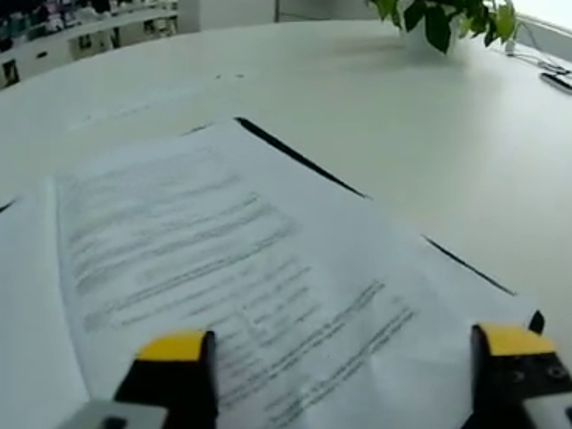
Looking through the camera, point (129, 52) is about 694 mm away.
Looking through the camera, point (457, 151) is about 272 mm away.
The camera is separated from point (554, 160) by 260 mm.
Point (129, 52) lies at a distance from point (554, 160) of about 893 mm.
From point (507, 370) to point (223, 42) it is 795 mm.
